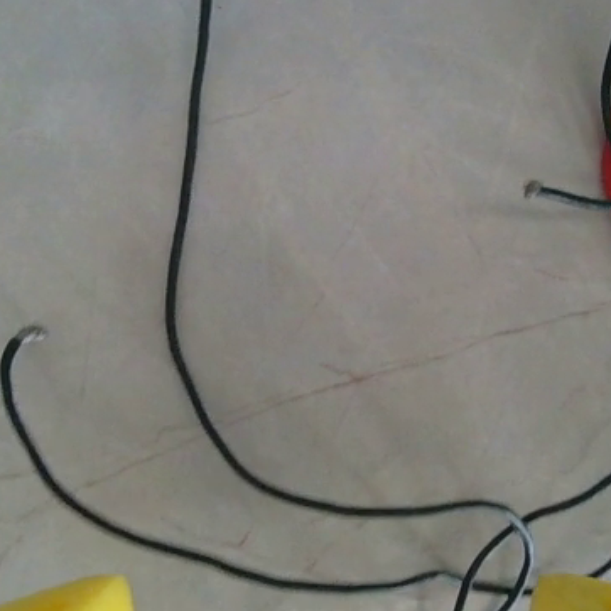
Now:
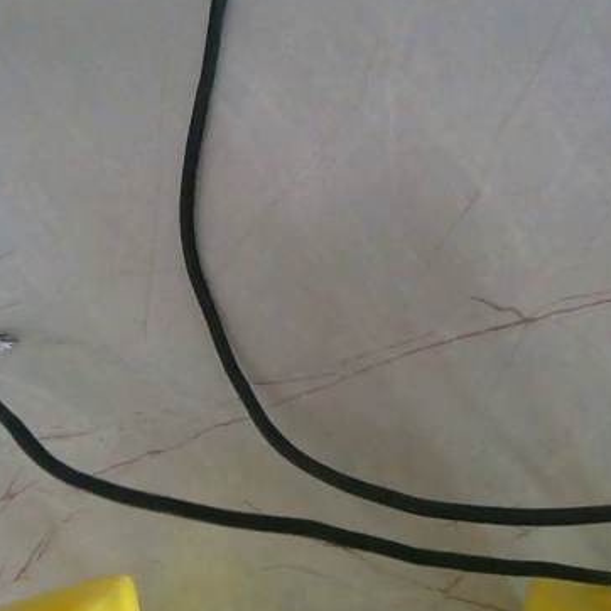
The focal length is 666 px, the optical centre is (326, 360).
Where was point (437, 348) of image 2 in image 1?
[298, 400]
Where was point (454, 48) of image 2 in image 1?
[306, 197]
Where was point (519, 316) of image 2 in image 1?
[352, 377]
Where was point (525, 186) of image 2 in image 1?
[354, 290]
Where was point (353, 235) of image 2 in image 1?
[238, 323]
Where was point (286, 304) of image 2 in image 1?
[189, 372]
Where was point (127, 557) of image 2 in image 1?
[67, 565]
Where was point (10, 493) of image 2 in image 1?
out of view
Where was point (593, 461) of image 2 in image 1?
[403, 473]
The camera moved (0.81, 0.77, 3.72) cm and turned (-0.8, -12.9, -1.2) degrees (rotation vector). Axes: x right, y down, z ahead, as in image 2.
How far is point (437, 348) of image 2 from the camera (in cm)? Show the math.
Match in image 1: (298, 400)
Lens distortion: small
With the camera's turn undone = (298, 400) rotated by (0.8, 12.9, 1.2) degrees = (449, 392)
Parallax in y = 392 - 348 = 44 px
Pixels from centre = 392 - 360 = 32 px
Depth = (focal length · move down - pixels from centre · move ahead) / parallax = (666 · 0.77 - 32 · 3.72) / 44 = (512.82 - 119.04) / 44 = 393.78 / 44 = 8.9 cm
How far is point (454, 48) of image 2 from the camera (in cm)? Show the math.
Match in image 1: (306, 197)
Lens distortion: small
With the camera's turn undone = (306, 197) rotated by (0.8, 12.9, 1.2) degrees = (461, 185)
Parallax in y = 185 - 48 = 137 px
Pixels from centre = 185 - 360 = -175 px
Depth = (focal length · move down - pixels from centre · move ahead) / parallax = (666 · 0.77 - (-175) · 3.72) / 137 = (512.82 - (-651)) / 137 = 1163.82 / 137 = 8.5 cm
